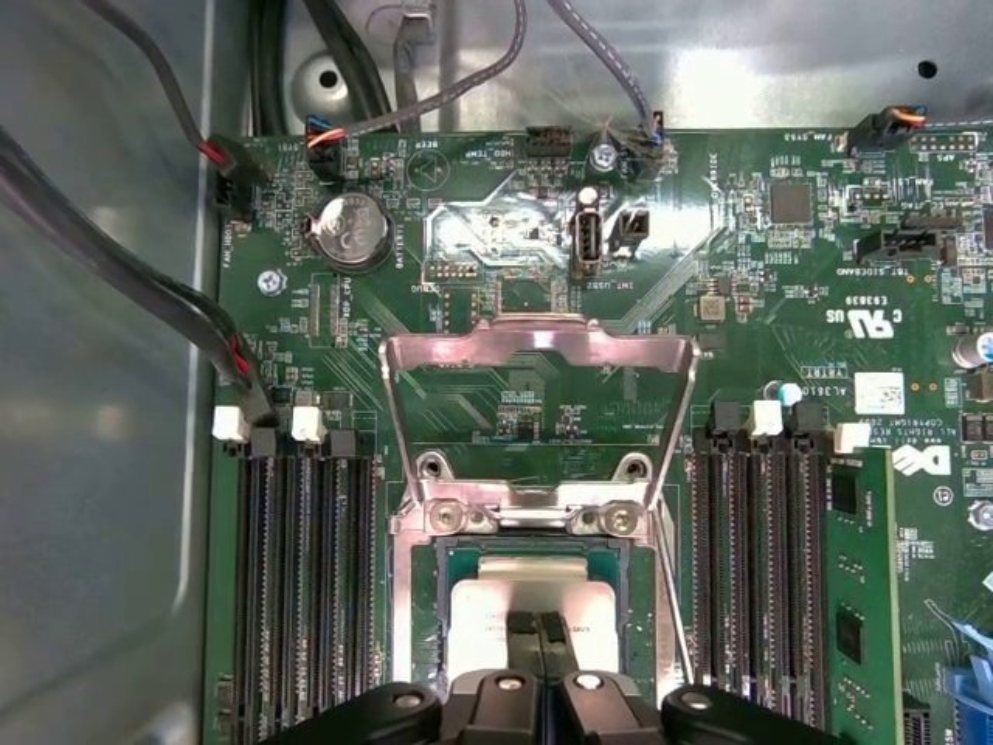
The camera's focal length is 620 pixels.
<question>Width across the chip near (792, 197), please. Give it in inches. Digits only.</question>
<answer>0.4</answer>
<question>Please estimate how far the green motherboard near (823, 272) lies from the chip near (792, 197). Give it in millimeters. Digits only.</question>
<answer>23</answer>
